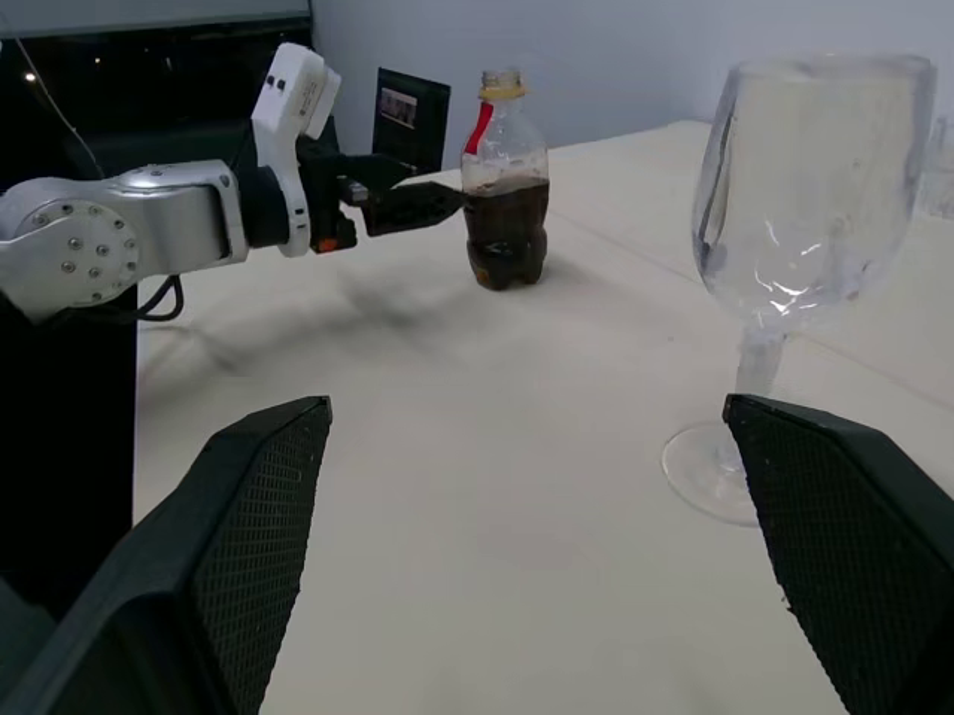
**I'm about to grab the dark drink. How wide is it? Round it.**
6 centimeters.

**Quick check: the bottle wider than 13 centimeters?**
No.

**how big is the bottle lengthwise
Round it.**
15 centimeters.

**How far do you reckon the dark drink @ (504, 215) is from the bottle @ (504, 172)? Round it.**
3 centimeters.

